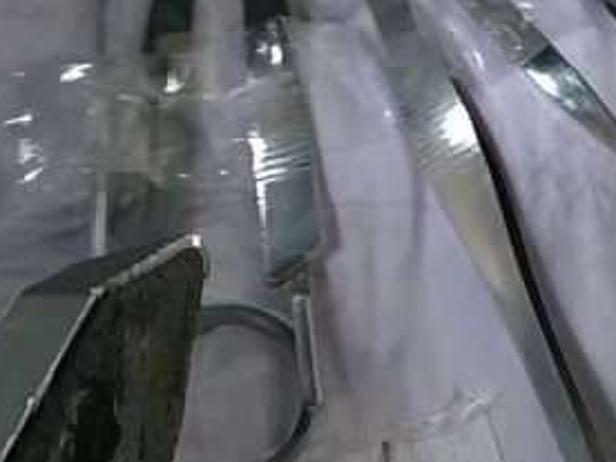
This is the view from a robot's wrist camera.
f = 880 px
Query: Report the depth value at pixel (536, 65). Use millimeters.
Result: 130 mm
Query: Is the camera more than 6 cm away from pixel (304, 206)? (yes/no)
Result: yes
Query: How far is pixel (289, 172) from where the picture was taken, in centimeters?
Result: 13.0 cm
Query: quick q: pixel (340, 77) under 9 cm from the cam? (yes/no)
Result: no
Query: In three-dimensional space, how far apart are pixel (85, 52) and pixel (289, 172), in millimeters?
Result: 49 mm
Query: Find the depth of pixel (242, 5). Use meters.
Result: 0.158 m
